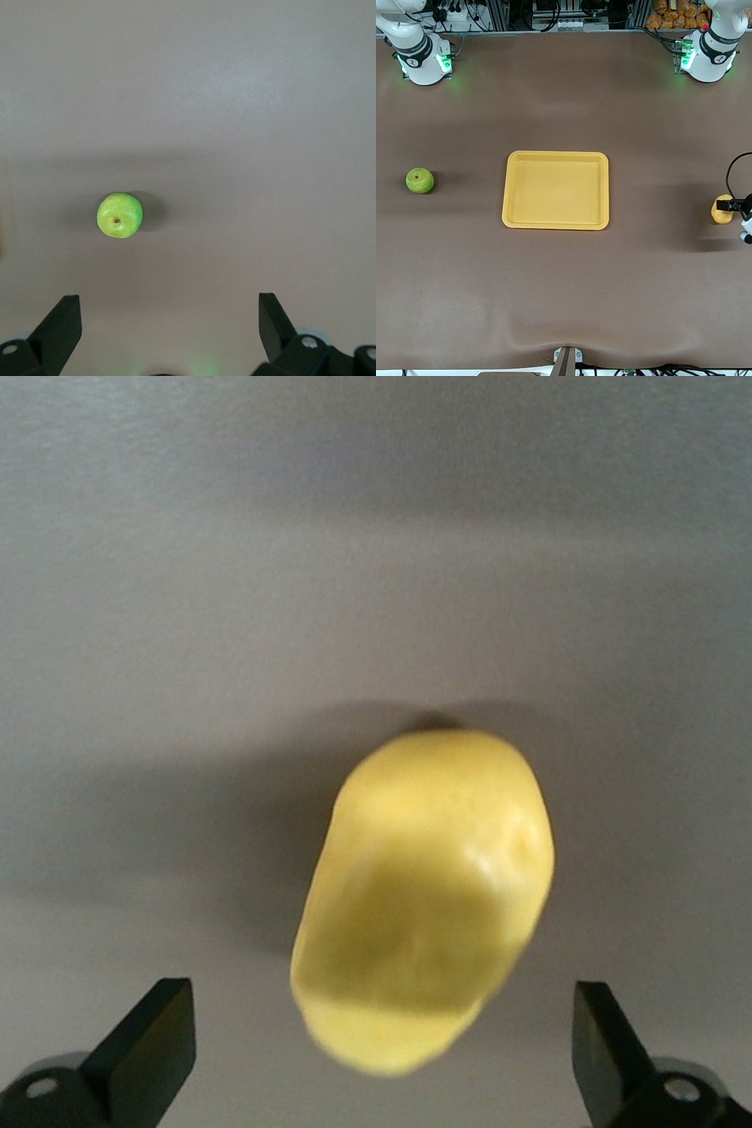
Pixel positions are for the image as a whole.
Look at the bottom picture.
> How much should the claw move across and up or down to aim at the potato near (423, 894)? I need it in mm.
Right 10 mm; up 40 mm
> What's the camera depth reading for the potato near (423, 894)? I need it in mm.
About 138 mm
